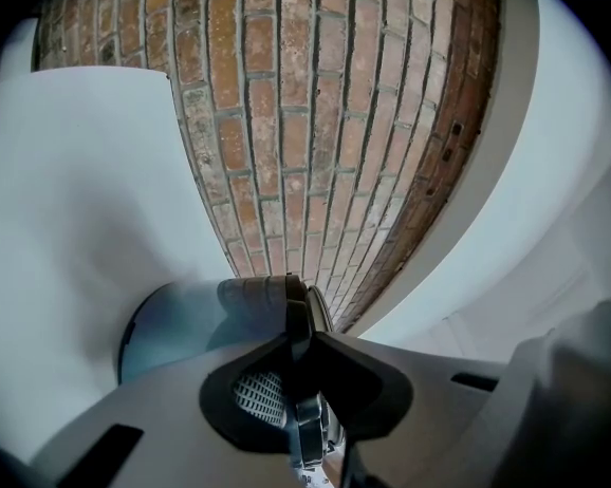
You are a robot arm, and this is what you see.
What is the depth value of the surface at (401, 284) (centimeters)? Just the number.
62.3

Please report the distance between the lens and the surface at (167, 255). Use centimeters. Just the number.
19.9

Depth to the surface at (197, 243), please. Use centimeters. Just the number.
29.6

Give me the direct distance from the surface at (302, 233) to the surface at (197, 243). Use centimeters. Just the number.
26.5

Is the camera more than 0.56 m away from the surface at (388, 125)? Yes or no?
No.

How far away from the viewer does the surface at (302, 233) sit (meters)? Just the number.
0.445

